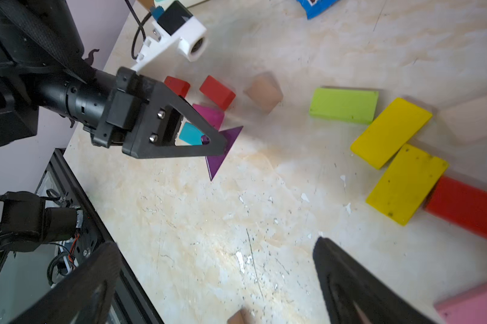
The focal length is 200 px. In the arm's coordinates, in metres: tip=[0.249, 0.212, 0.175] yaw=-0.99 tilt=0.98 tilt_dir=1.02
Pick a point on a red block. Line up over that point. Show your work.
Red block: pixel (458, 208)
Where the gripper would land: (297, 237)
Gap right in the image ≈ 0.124 m
Gap up in the image ≈ 0.024 m
Image right, in the arm's axes = (cos(yaw), sin(yaw)) = (cos(-0.99), sin(-0.99)) = (0.549, -0.836)
Image up, in the arm's axes = (-sin(yaw), cos(yaw)) = (0.836, 0.549)
Move = gap right × image right + gap up × image up = 0.124 × (0.549, -0.836) + 0.024 × (0.836, 0.549) = (0.088, -0.090) m
Goal = tip + move = (0.249, 0.212) + (0.088, -0.090) = (0.337, 0.122) m
Length of the move = √(0.088² + (-0.090)²) = 0.126 m
Lined up before moving (within 0.02 m)? 0.126 ≥ 0.02, so no
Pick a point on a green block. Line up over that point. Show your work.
Green block: pixel (345, 105)
Where the gripper would land: (297, 237)
Gap right in the image ≈ 0.071 m
Gap up in the image ≈ 0.122 m
Image right, in the arm's axes = (cos(yaw), sin(yaw)) = (cos(-0.99), sin(-0.99)) = (0.549, -0.836)
Image up, in the arm's axes = (-sin(yaw), cos(yaw)) = (0.836, 0.549)
Move = gap right × image right + gap up × image up = 0.071 × (0.549, -0.836) + 0.122 × (0.836, 0.549) = (0.141, 0.008) m
Goal = tip + move = (0.249, 0.212) + (0.141, 0.008) = (0.390, 0.220) m
Length of the move = √(0.141² + 0.008²) = 0.141 m
Lined up before moving (within 0.02 m)? 0.141 ≥ 0.02, so no
